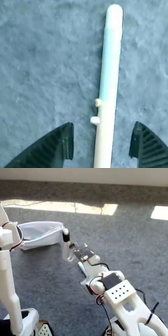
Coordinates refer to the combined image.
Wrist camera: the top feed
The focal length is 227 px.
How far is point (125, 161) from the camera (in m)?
0.167
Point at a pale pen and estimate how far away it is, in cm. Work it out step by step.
Position in the image: (106, 82)
Edges: (95, 105), (116, 107)
Size in pixels = sqrt((116 - 95)**2 + (107 - 105)**2) = 21 px
True size ~ 1.4 cm
Depth = focal length * true size / size in pixels = 227 * 1.4 / 21 = 15.1 cm
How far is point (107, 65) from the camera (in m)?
0.156
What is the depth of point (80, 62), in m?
0.161
